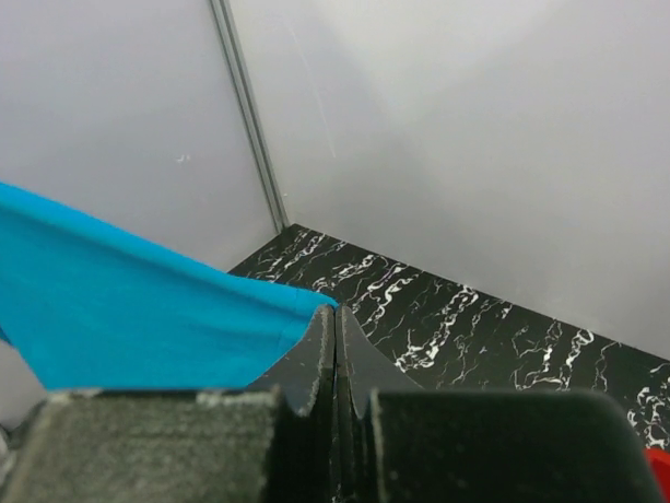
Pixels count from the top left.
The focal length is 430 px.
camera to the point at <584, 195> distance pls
Somewhere near 60 cm.
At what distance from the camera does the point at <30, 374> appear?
About 79 cm.
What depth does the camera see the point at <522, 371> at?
The point at <522, 371> sits about 68 cm away.
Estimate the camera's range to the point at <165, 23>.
Looks like 80 cm.
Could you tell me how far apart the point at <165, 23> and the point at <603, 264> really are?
Roughly 86 cm.
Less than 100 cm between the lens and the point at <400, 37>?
yes
